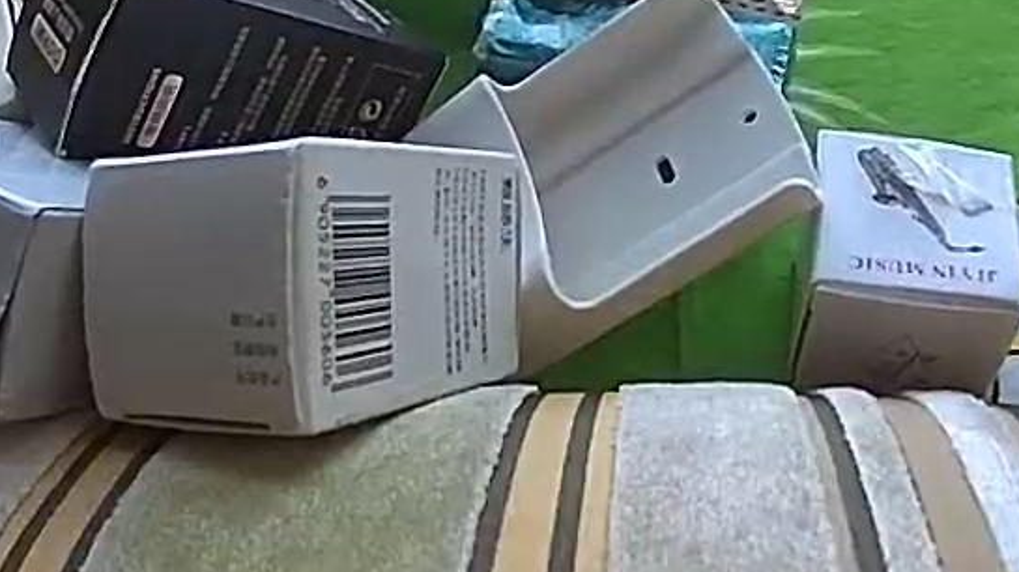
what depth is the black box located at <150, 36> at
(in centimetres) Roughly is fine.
19 centimetres.
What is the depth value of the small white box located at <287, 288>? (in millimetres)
145 millimetres or so.
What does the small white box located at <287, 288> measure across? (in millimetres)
My estimate is 39 millimetres.
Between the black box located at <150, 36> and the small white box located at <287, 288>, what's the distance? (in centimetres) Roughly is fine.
Best guess: 8 centimetres.
